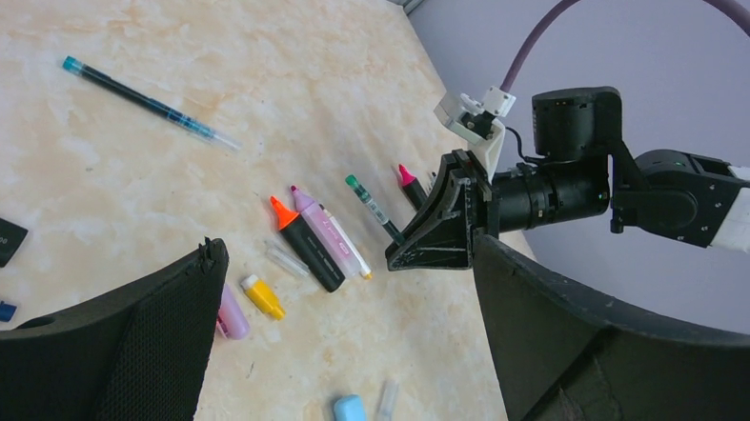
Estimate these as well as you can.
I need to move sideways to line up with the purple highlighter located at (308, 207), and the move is 42 millimetres to the left.
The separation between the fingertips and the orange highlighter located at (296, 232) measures 216 millimetres.
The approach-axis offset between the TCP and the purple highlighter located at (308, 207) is 156 millimetres.
